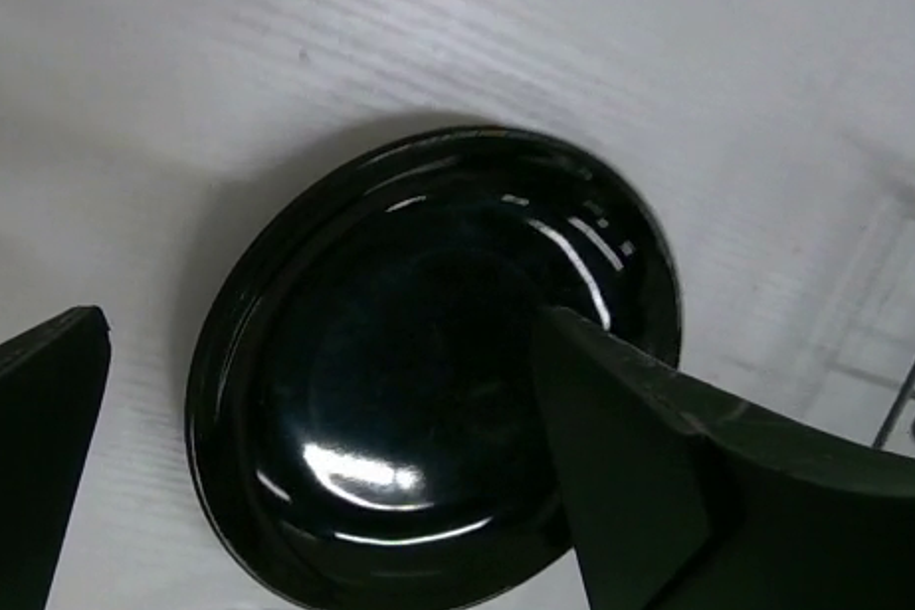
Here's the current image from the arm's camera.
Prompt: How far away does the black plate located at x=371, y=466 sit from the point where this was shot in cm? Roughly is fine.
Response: 22cm

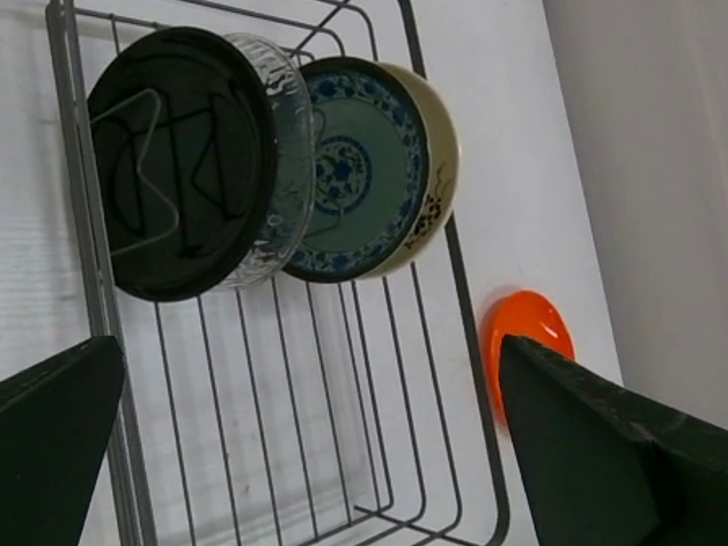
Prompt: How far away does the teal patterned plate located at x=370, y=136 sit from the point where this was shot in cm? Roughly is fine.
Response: 42cm

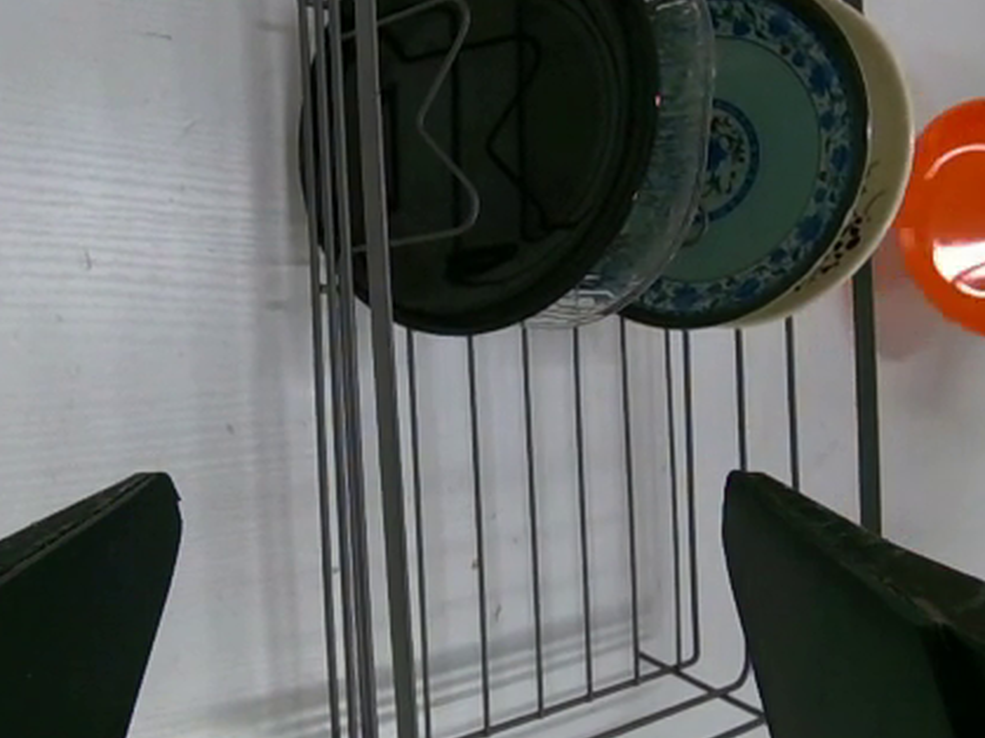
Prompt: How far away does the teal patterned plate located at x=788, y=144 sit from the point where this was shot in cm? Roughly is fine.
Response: 38cm

